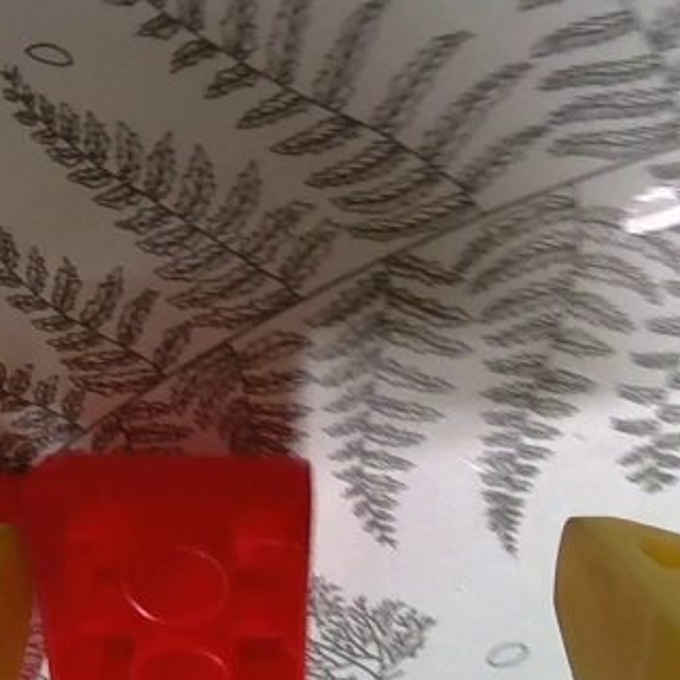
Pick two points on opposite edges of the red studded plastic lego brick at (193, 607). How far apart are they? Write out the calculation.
Actual size ≈ 3.2 cm
Edges: (41, 607), (306, 607)
Size in the image = 306 - 41 = 265 px
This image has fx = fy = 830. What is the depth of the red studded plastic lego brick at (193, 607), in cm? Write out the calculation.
Depth = focal length * actual size / size in the image = 830 * 3.2 / 265 = 10.0 cm
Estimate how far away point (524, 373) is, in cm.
11.0
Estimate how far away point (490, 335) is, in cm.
10.8
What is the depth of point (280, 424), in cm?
11.4
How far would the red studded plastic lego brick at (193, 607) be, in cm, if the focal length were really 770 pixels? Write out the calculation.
Depth = focal length * actual size / size in the image = 770 * 3.2 / 265 = 9.3 cm
